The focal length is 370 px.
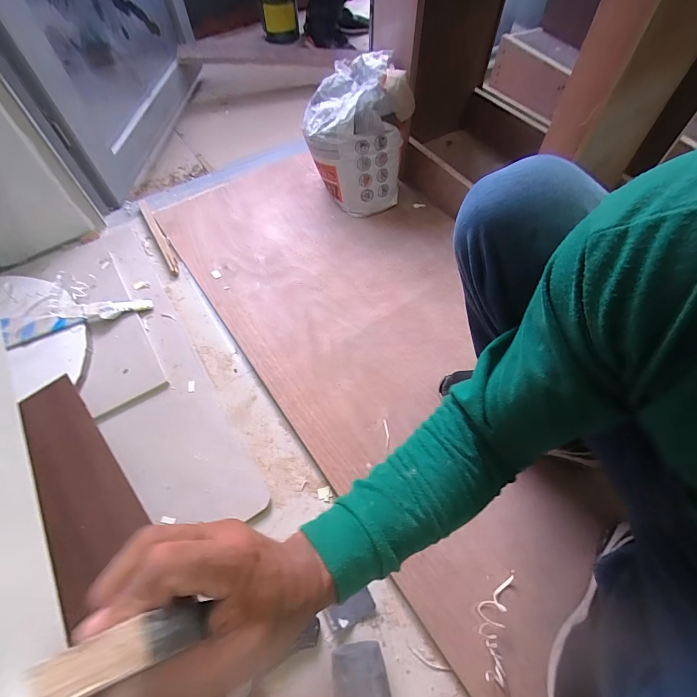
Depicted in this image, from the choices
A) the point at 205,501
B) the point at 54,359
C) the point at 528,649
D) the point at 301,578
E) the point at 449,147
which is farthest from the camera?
the point at 449,147

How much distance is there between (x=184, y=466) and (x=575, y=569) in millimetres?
611

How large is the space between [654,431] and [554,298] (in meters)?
0.105

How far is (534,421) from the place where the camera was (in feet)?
0.974

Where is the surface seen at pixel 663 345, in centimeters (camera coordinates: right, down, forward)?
(16.7, -0.2, 19.4)

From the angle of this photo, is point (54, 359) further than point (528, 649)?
Yes

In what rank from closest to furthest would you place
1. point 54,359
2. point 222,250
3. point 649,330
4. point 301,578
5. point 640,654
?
point 649,330, point 301,578, point 640,654, point 54,359, point 222,250

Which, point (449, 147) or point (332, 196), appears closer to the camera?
point (332, 196)

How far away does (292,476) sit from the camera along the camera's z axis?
2.034ft

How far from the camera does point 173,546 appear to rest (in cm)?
20.5

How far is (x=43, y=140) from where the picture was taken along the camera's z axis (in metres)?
0.798

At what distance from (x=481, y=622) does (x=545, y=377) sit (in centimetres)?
41.3

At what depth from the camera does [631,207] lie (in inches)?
7.82

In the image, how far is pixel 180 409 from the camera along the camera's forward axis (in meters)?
0.678

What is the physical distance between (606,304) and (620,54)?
46.3 centimetres

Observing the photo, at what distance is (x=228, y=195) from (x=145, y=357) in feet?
1.794

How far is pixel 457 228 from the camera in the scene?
36.1cm

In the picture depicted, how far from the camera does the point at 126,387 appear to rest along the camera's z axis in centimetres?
69.3

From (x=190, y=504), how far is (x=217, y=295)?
0.443m

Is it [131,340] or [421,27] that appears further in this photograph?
[131,340]

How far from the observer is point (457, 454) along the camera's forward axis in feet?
1.096

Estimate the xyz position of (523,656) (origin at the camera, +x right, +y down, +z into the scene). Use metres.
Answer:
(0.227, 0.400, 0.474)

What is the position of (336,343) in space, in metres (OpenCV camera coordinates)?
(-0.023, -0.010, 0.733)
